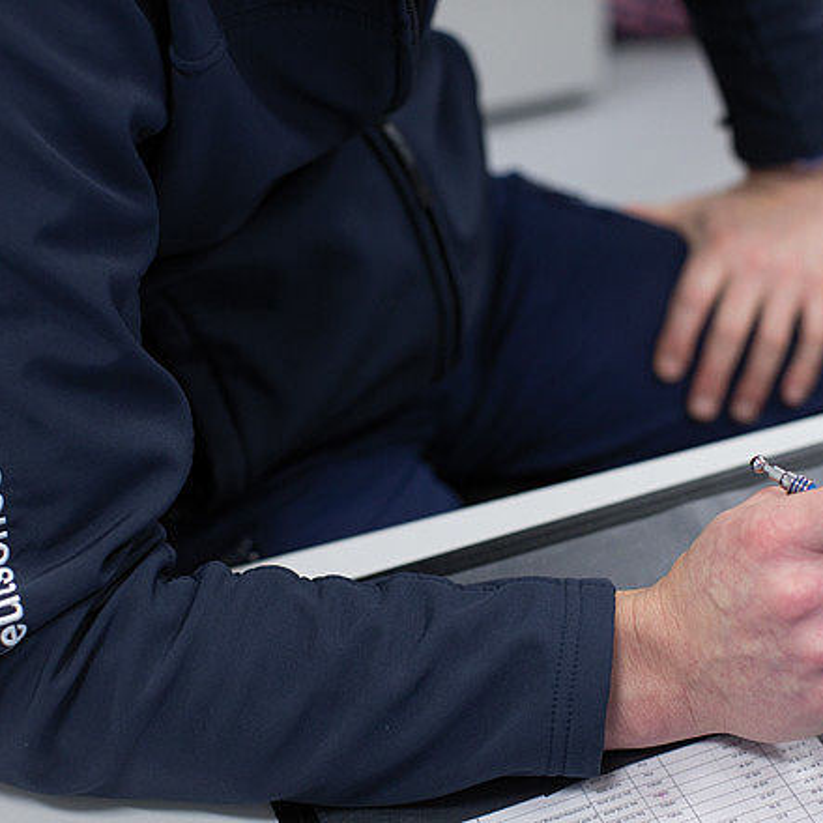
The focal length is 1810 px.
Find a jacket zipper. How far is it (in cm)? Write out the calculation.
Pixel: (429, 242)
Edges: (391, 122), (459, 354)
Size in pixels = √((459 - 391)² + (354 - 122)²) = 242 px
Real size ≈ 14.1 cm
Distance = focal length · real size / size in pixels = 1810 · 14.1 / 242 = 105.5 cm
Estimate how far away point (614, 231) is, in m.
1.254
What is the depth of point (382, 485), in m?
1.090
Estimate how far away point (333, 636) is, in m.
0.771
